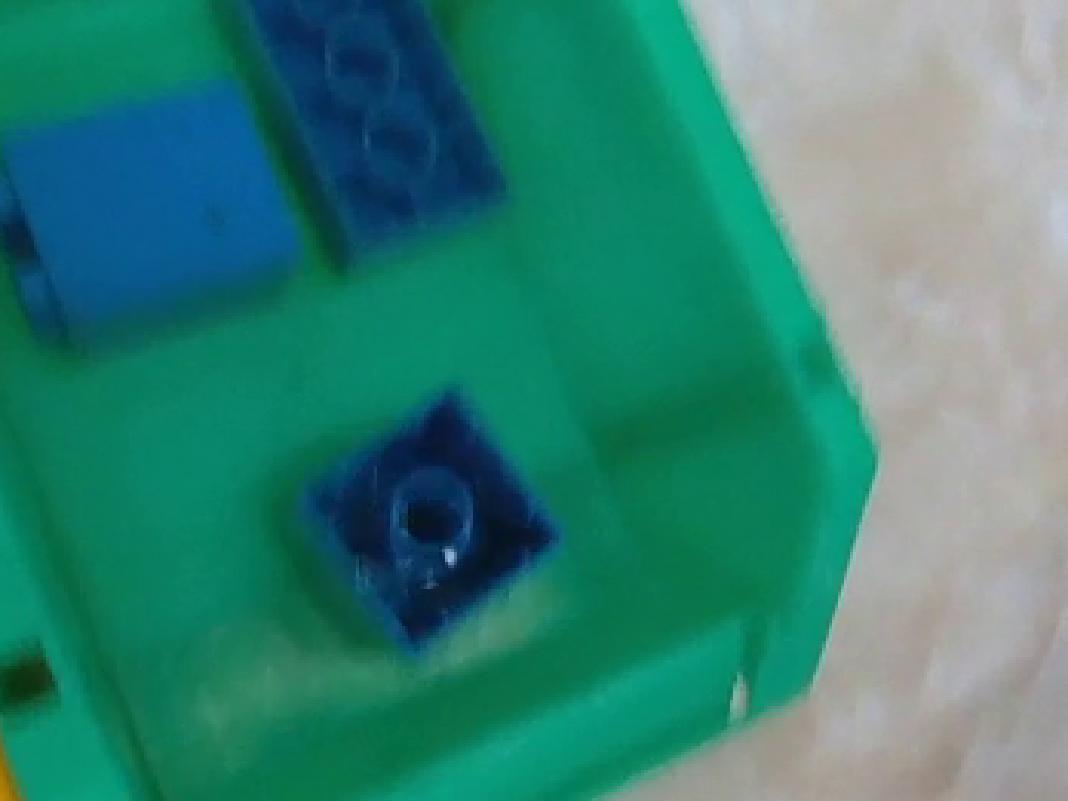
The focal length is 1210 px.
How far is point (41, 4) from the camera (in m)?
0.214
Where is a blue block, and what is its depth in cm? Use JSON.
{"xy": [372, 108], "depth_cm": 21.5}
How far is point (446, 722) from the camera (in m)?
0.196
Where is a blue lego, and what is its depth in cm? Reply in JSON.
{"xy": [428, 523], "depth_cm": 19.0}
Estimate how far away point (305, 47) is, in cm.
21.5
